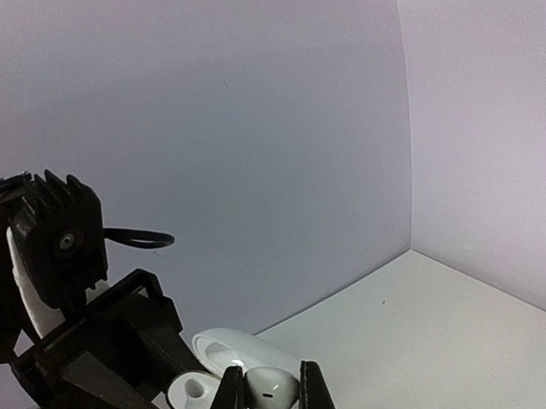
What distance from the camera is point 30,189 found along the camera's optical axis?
4.00 inches

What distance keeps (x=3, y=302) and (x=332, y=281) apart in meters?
0.590

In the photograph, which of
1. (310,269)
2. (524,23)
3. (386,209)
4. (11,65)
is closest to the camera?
(11,65)

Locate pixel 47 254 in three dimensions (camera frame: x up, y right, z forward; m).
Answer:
(-0.018, -0.085, 0.103)

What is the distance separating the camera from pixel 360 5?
52.9 cm

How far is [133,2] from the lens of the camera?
13.84 inches

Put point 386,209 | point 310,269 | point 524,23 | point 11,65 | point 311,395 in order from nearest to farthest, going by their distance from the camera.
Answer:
point 311,395
point 11,65
point 524,23
point 310,269
point 386,209

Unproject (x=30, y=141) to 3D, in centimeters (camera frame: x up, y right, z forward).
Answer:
(8.1, -30.6, 33.3)

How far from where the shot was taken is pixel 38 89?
0.322m

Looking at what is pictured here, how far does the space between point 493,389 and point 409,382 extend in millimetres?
137

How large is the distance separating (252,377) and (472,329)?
1.841 feet

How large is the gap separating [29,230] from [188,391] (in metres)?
0.085

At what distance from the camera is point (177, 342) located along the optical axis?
14.6 cm

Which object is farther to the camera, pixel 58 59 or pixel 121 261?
pixel 121 261

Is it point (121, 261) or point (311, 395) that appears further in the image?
point (121, 261)

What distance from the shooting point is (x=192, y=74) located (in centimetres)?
42.2

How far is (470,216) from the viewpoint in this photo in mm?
605

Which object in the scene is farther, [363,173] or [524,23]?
[363,173]

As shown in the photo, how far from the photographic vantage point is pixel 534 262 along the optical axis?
490 millimetres

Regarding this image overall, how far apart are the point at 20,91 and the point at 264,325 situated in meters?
0.556

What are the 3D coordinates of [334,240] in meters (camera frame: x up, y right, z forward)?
(-0.070, 0.120, 0.634)

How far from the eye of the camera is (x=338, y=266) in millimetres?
660

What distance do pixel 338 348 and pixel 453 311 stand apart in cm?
23.8
